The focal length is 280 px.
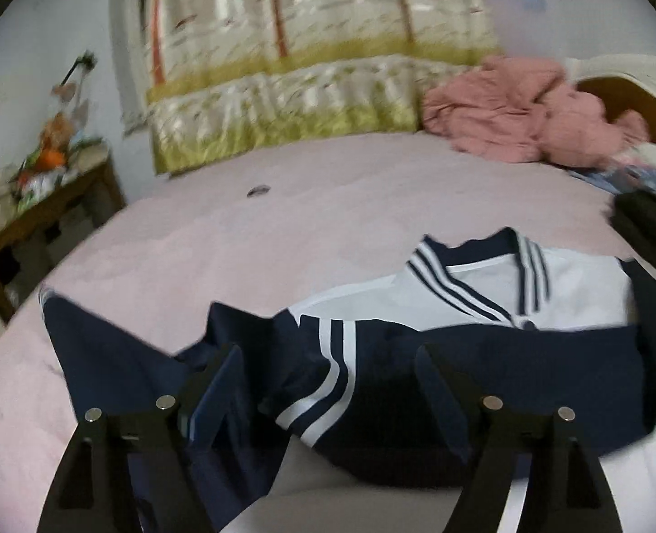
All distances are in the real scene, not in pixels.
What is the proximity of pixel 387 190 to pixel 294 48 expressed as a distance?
82.1 centimetres

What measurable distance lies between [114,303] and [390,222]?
17.00 inches

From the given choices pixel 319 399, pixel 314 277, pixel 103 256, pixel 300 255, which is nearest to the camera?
pixel 319 399

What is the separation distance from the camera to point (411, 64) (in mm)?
823

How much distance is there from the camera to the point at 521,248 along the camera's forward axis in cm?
27.9

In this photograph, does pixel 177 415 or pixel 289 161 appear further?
pixel 289 161

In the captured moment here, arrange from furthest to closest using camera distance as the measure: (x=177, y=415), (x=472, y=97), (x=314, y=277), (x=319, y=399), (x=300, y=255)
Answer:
(x=472, y=97), (x=300, y=255), (x=314, y=277), (x=319, y=399), (x=177, y=415)

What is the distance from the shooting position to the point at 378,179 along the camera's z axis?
0.564 metres

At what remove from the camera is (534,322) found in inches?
8.11

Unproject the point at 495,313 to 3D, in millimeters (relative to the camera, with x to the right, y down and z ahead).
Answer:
(160, 44, 228)

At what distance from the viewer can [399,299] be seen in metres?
0.265

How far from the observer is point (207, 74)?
82.8cm

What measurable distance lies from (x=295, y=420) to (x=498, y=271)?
263 millimetres

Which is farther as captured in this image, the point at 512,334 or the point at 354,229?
the point at 354,229

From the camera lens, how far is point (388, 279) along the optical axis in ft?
0.957

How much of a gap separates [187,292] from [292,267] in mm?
140

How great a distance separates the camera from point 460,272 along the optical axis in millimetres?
284

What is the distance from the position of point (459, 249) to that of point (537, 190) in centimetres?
34.2

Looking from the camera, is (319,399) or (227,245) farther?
(227,245)

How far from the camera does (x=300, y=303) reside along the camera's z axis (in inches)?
10.98

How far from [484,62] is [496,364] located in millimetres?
1063

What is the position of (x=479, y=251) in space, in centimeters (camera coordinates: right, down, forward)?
(18.5, -1.9, 30.6)

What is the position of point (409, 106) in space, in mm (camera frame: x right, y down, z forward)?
(309, -609, 896)
